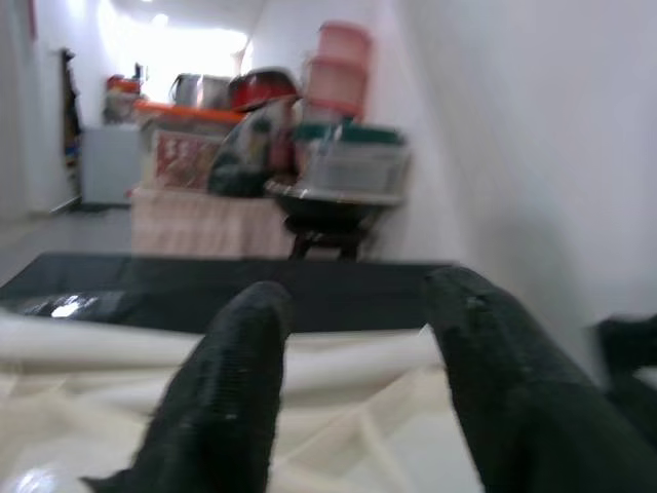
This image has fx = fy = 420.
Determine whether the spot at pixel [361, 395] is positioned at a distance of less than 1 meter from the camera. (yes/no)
Yes.
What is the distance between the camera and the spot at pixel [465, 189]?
Approx. 887 millimeters.
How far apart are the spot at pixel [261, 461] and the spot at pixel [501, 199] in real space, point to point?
Approx. 828 millimeters.
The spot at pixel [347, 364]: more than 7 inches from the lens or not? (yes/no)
Yes.
